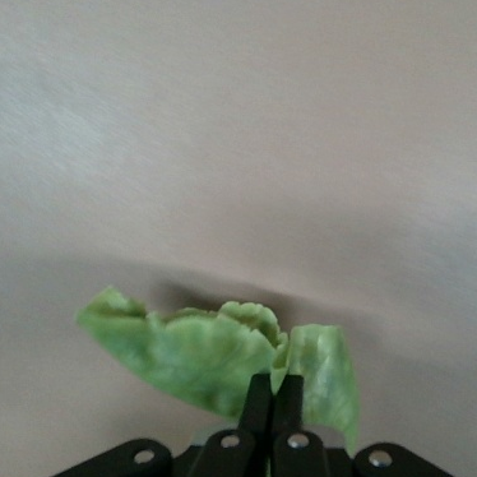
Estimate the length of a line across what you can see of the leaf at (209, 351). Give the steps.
Actual span ≈ 9.9 cm
Edge pixels: (78, 314), (359, 394)
Span in pixels = √((359 − 78)² + (394 − 314)²) = 292 px
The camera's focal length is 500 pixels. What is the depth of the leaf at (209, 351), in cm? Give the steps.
Depth = focal length × actual span / span in pixels = 500 × 9.9 / 292 = 17.0 cm
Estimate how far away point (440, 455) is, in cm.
23.5
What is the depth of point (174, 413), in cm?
21.9
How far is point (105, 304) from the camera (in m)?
0.17
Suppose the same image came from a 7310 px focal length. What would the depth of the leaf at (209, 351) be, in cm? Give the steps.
Depth = focal length × actual span / span in pixels = 7310 × 9.9 / 292 = 247.8 cm
